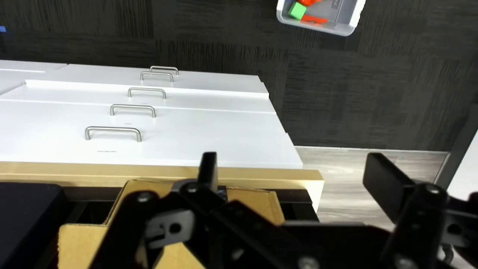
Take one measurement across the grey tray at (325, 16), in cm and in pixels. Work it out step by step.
Real size ≈ 34.1 cm
Edges: (277, 18), (359, 18)
Size in the image = 359 − 277 = 82 px
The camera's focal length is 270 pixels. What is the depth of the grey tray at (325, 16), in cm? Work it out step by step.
Distance = focal length × real size ÷ size in the image = 270 × 34.1 ÷ 82 = 112.3 cm
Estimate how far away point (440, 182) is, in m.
1.689
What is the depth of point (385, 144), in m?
1.561
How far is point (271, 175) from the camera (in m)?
0.512
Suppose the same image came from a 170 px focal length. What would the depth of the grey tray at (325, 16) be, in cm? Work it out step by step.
Distance = focal length × real size ÷ size in the image = 170 × 34.1 ÷ 82 = 70.7 cm
